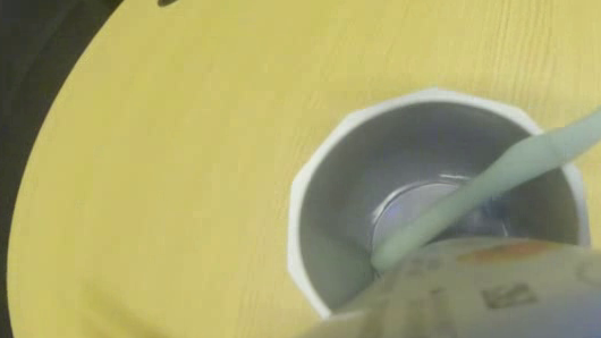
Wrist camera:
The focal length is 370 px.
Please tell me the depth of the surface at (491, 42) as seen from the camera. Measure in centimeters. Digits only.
21.0
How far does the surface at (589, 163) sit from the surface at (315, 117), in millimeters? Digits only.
174
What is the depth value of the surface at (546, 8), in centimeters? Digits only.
20.3
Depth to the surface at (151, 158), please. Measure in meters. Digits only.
0.291
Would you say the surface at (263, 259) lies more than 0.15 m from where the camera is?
yes
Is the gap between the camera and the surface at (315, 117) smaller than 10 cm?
no
